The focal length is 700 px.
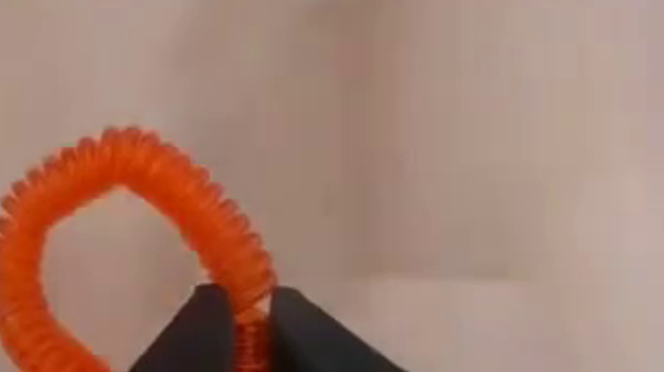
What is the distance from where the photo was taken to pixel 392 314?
0.19m

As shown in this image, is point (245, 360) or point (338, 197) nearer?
point (245, 360)

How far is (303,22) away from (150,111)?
1.95 inches

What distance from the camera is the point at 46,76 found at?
0.568 ft

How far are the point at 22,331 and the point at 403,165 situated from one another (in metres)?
0.11

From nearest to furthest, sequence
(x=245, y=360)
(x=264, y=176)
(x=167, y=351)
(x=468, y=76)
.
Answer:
1. (x=167, y=351)
2. (x=245, y=360)
3. (x=264, y=176)
4. (x=468, y=76)

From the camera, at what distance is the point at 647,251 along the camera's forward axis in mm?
209

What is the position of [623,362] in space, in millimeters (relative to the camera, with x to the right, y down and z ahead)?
(75, 47, 201)

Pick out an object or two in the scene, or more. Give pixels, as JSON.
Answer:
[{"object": "orange coil ring", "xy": [126, 264]}]

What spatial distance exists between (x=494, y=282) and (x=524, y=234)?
1.6 cm

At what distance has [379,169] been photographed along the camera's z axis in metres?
0.19

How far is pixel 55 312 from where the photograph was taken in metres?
0.16

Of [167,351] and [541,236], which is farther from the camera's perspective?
[541,236]

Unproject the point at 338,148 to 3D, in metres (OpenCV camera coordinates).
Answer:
(0.001, -0.010, 0.191)

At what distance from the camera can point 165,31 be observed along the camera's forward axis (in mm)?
184

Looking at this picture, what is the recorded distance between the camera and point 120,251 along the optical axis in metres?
0.17

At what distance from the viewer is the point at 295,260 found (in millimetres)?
182

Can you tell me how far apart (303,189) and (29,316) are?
0.285 feet
